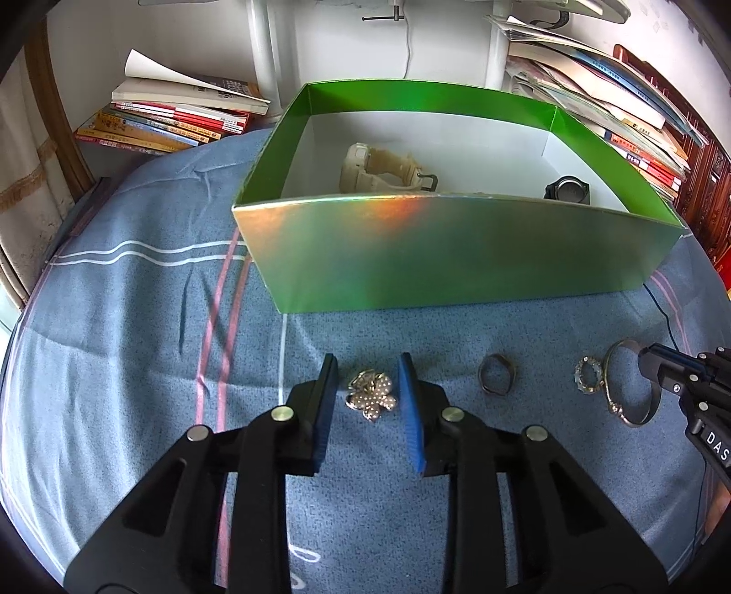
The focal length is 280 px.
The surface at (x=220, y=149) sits 27.2 centimeters from the camera.
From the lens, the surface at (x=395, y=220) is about 9.7 centimeters away.
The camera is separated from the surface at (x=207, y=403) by 11.7 centimeters.
